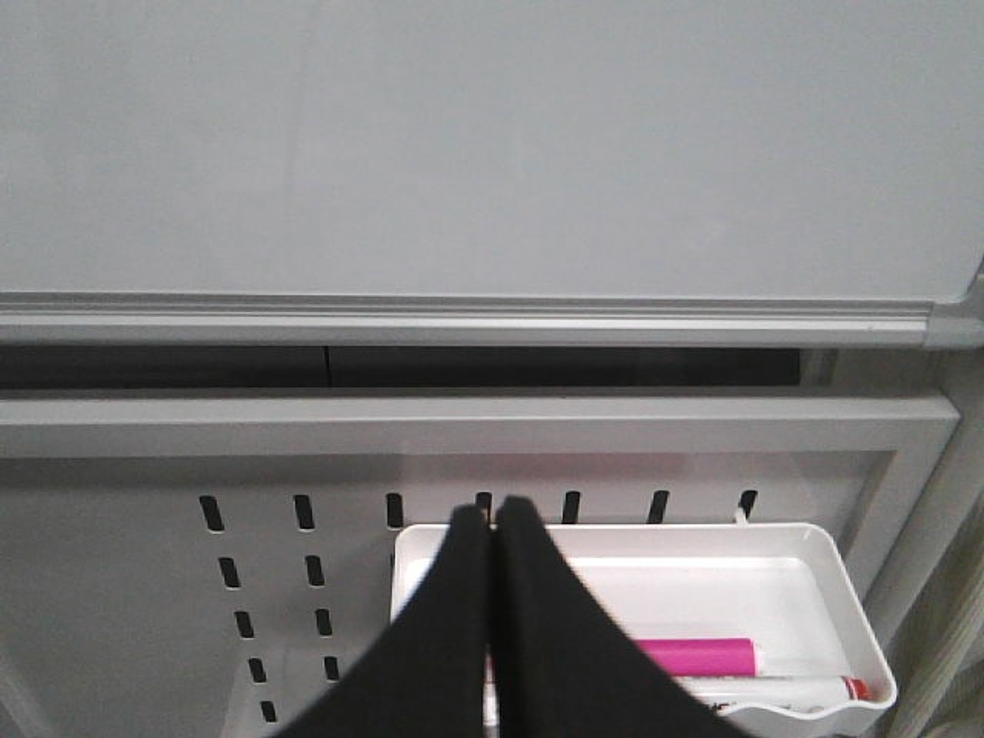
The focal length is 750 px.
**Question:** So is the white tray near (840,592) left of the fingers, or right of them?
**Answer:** Right.

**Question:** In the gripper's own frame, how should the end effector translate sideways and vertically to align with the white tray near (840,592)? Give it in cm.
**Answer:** 15.3 cm to the right; 14.6 cm down.

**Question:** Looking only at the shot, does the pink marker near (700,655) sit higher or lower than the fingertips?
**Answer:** Lower.

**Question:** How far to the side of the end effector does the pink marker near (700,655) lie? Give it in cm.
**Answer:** 8.4 cm to the right.

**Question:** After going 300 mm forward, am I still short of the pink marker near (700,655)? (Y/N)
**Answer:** N.

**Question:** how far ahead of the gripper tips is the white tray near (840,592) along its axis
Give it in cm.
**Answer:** 17.6 cm.

